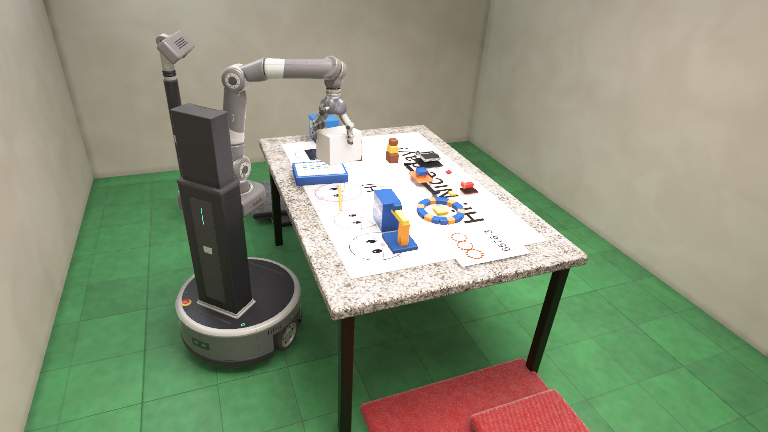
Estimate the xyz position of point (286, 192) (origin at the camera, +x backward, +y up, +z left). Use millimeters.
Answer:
(-2296, 113, 468)

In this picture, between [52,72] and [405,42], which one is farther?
[405,42]

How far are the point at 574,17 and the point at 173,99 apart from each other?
9.498 ft

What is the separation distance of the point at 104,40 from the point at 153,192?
113.7 centimetres

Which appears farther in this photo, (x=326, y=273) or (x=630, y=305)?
(x=630, y=305)

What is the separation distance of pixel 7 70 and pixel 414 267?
2.26 metres

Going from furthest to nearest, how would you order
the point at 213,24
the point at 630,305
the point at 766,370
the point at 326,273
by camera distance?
the point at 213,24
the point at 630,305
the point at 766,370
the point at 326,273

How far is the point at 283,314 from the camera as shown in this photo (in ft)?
7.43

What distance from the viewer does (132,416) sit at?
6.706 ft

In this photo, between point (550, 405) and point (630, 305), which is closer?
point (550, 405)

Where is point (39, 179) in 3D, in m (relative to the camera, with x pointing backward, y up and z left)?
(-2.601, 0.199, 1.876)

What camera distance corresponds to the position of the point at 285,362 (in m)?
2.34

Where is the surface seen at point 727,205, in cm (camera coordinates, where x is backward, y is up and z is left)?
(-263.7, 5.8, -189.6)

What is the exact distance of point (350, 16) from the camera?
3.98 metres

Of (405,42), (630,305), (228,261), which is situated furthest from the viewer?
(405,42)

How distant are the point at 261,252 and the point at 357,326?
3.025 feet

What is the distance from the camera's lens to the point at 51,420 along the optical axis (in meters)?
2.01

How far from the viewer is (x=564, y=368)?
2408mm

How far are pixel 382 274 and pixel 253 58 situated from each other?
9.080 ft

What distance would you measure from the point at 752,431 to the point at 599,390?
65.1cm

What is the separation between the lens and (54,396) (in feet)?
6.92

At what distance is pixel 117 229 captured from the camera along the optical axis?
3.26 metres

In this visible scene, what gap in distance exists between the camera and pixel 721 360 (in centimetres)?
251.5
